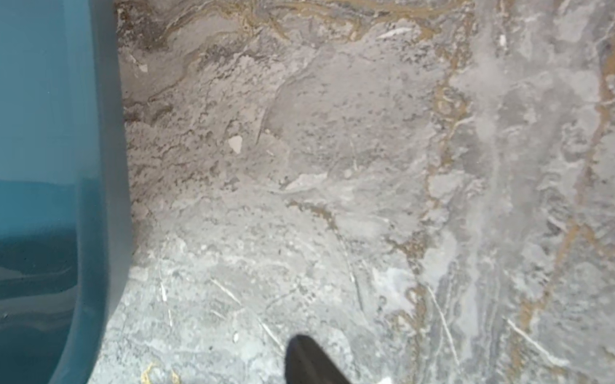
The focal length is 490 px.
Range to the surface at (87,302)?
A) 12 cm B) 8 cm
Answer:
A
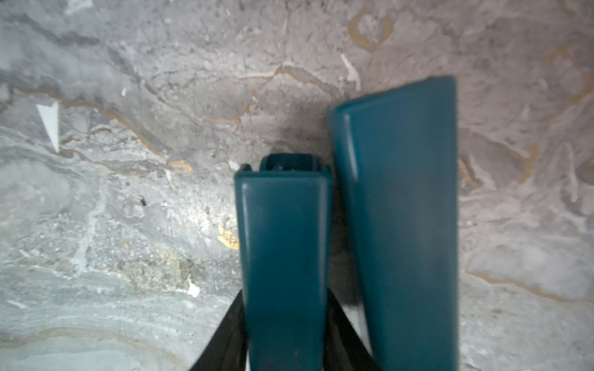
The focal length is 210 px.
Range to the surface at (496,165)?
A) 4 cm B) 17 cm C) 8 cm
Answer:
C
